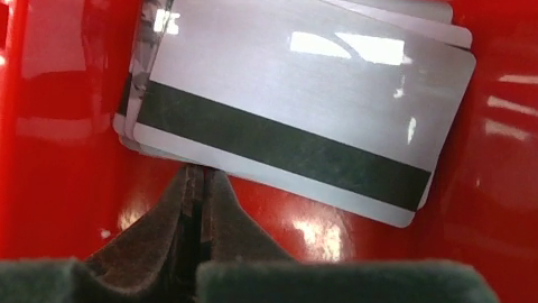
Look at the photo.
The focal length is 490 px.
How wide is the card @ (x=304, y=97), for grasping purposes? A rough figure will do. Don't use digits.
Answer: Fifty-three millimetres
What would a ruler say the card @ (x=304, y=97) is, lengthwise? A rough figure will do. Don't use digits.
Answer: Eighty-five millimetres
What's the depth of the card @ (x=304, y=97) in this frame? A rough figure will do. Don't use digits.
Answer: One hundred thirty-six millimetres
